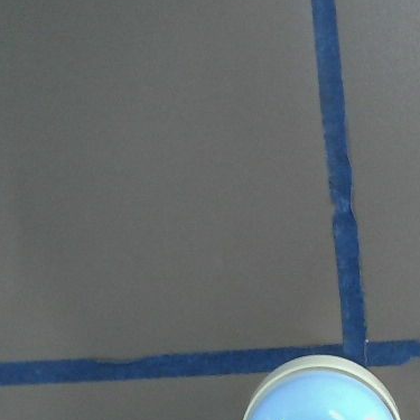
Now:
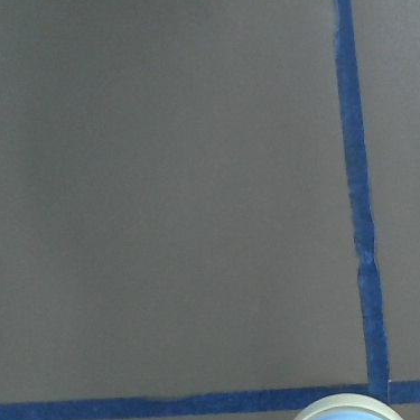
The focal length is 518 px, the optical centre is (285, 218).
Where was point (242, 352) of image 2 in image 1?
[203, 309]
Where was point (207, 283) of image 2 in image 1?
[166, 233]
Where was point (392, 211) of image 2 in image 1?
[372, 152]
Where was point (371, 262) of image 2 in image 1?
[347, 210]
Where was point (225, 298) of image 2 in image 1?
[185, 249]
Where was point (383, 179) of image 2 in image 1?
[362, 118]
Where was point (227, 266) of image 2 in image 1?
[188, 213]
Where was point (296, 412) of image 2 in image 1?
[263, 375]
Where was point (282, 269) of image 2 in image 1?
[249, 217]
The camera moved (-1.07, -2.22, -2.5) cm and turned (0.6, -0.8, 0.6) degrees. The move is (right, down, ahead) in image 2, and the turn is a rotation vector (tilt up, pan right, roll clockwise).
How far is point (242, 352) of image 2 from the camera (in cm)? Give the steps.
Same point in image 1: (203, 309)
Lens distortion: small
With the camera's turn undone = (203, 309) rotated by (-0.6, 0.8, -0.6) degrees = (211, 315)
Parallax in y = 315 - 352 = -37 px
Pixels from centre = 315 - 218 = 97 px
Depth = (focal length * move down - pixels from centre * move ahead) / parallax = (518 * (-2.22) - 97 * (-2.5)) / (-37) = (-1149.96 - (-242.5)) / (-37) = -907.46 / (-37) = 24.5 cm
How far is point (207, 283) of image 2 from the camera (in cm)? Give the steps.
Same point in image 1: (166, 233)
Lens distortion: small
With the camera's turn undone = (166, 233) rotated by (-0.6, 0.8, -0.6) degrees = (174, 240)
Parallax in y = 240 - 283 = -43 px
Pixels from centre = 240 - 218 = 22 px
Depth = (focal length * move down - pixels from centre * move ahead) / parallax = (518 * (-2.22) - 22 * (-2.5)) / (-43) = (-1149.96 - (-55)) / (-43) = -1094.96 / (-43) = 25.5 cm
